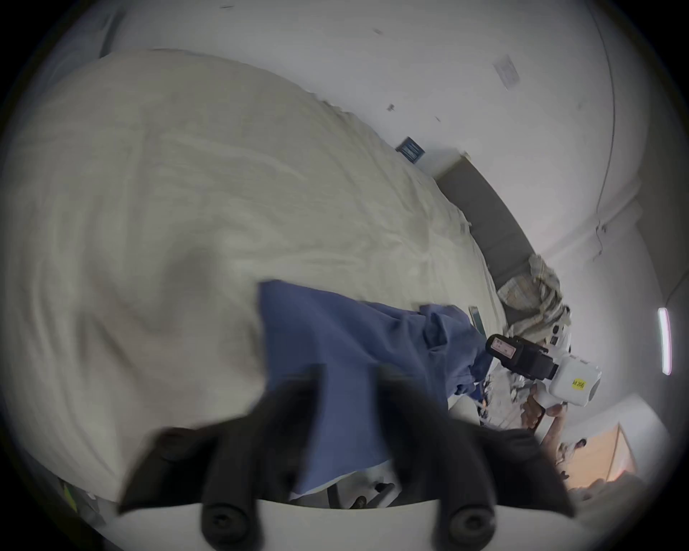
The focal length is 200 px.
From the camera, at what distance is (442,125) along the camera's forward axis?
93.6 centimetres

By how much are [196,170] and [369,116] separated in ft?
3.485

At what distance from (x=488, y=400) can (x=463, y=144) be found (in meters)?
2.114

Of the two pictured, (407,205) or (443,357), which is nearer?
(443,357)

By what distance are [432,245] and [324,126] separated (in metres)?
0.452

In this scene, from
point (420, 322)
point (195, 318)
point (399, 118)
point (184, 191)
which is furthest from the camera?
point (399, 118)

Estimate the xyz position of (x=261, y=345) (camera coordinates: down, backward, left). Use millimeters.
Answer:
(57, -153, 68)

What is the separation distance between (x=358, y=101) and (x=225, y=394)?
1.194 m

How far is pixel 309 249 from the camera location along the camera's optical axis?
0.236 meters

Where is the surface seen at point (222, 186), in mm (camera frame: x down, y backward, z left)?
(-101, -190, 137)

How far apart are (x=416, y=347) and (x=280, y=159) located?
34.6 centimetres

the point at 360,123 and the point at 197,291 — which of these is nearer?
the point at 197,291

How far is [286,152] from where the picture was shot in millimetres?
296

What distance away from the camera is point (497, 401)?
60.54 inches

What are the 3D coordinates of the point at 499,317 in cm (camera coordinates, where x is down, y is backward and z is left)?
(18.0, -71.5, -67.1)

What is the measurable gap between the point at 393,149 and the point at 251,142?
2.951 ft

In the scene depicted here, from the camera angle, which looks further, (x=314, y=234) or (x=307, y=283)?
(x=314, y=234)

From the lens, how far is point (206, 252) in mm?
153

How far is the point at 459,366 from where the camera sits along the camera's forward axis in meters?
0.280

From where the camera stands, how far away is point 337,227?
0.943ft

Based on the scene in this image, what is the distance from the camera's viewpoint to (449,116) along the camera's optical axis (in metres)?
0.879

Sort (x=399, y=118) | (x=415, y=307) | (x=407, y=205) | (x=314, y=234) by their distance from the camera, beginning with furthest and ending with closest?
(x=399, y=118)
(x=407, y=205)
(x=415, y=307)
(x=314, y=234)

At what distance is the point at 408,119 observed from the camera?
2.972 ft
